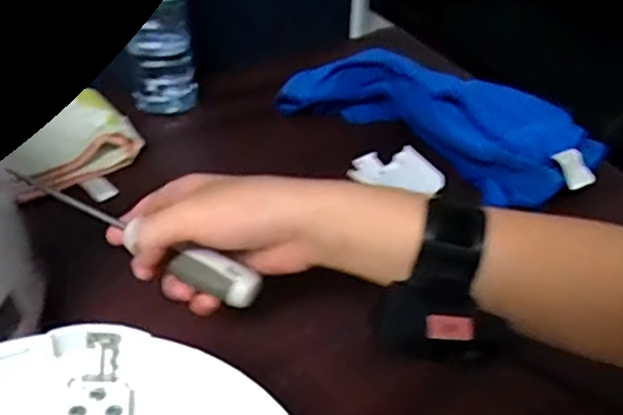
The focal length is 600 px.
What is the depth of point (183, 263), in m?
0.363
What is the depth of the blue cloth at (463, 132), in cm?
61.5
